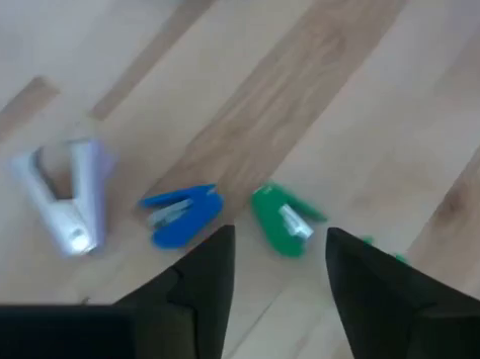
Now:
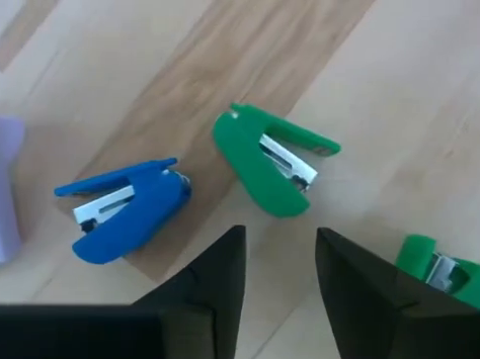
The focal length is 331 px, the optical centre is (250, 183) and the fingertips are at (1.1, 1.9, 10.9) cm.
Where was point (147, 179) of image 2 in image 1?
[198, 195]
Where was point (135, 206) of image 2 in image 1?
[190, 213]
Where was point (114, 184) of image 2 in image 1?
[178, 198]
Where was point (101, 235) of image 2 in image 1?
[168, 230]
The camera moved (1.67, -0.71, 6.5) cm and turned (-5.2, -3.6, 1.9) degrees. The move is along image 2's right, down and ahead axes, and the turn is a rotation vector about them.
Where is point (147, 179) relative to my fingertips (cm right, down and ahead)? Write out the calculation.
In image 1: (198, 195)
Lens distortion: small
Without the rotation = (198, 195) rotated by (5.2, 3.6, -1.9) degrees = (219, 166)
Disparity in x = 219 - 147 = 72 px
Pixels from centre = 219 - 250 = -31 px
Depth = (focal length * move right - pixels from centre * move ahead) / disparity = (331 * 1.67 - (-31) * 6.5) / 72 = (552.77 - (-201.5)) / 72 = 754.27 / 72 = 10.5 cm
Right of the camera = (x - centre x) * depth / focal length = (147 - 250) * 10.5 / 331 = -3.3 cm
Down from the camera = (y - centre y) * depth / focal length = (179 - 183) * 10.5 / 331 = -0.1 cm
From the fingertips = (right, down, depth) - fingertips = (-3.3, -0.1, 10.5) - (1.1, 1.9, 10.9) = (-4.4, -2.0, -0.4) cm
Between the fingers? no
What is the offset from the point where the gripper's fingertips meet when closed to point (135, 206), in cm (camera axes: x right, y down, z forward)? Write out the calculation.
In image 1: (190, 213)
Lens distortion: small
Without the rotation = (190, 213) rotated by (5.2, 3.6, -1.9) degrees = (212, 184)
Disparity in x = 212 - 135 = 77 px
Pixels from centre = 212 - 250 = -38 px
Depth = (focal length * move right - pixels from centre * move ahead) / disparity = (331 * 1.67 - (-38) * 6.5) / 77 = (552.77 - (-247)) / 77 = 799.77 / 77 = 10.4 cm
Right of the camera = (x - centre x) * depth / focal length = (135 - 250) * 10.4 / 331 = -3.6 cm
Down from the camera = (y - centre y) * depth / focal length = (206 - 183) * 10.4 / 331 = 0.7 cm
From the fingertips = (right, down, depth) - fingertips = (-3.6, 0.7, 10.4) - (1.1, 1.9, 10.9) = (-4.7, -1.2, -0.5) cm
Between the fingers? maybe
